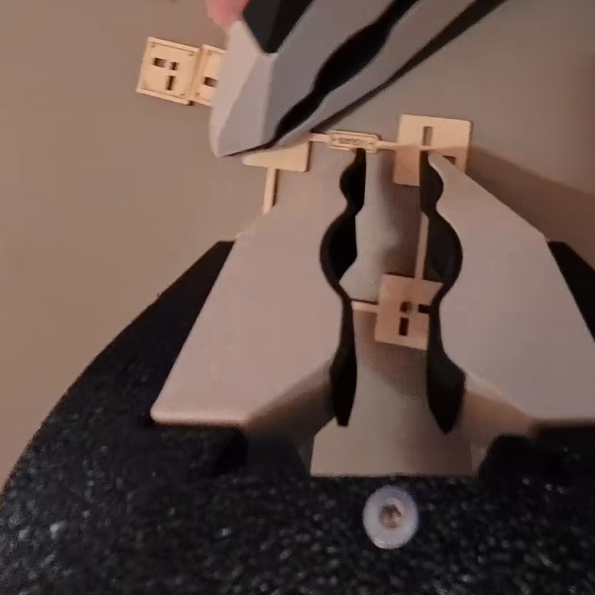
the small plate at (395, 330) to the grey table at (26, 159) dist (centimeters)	17.1
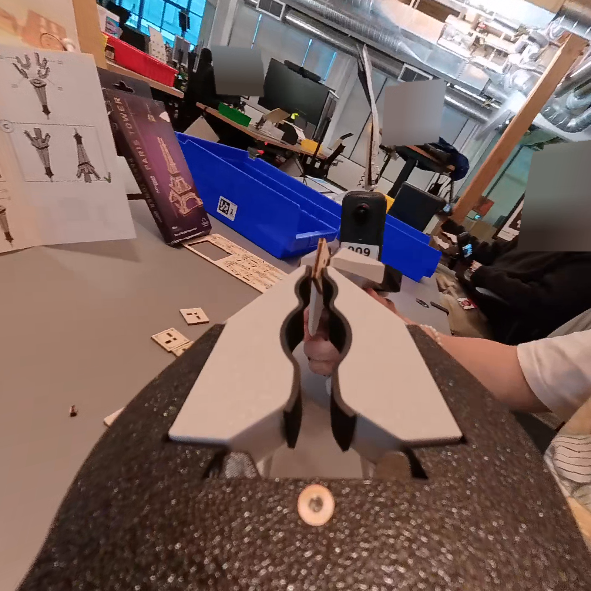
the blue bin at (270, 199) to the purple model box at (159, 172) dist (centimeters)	16.2
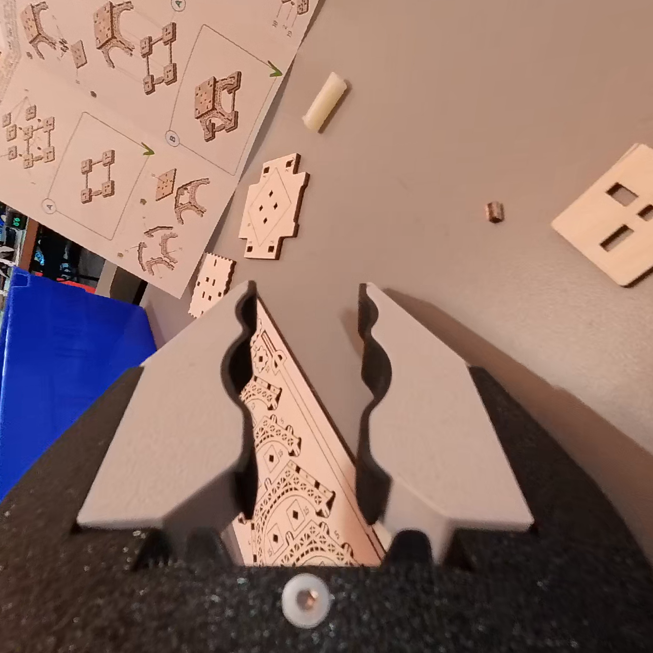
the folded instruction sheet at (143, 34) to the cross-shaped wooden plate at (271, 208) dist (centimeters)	12.5
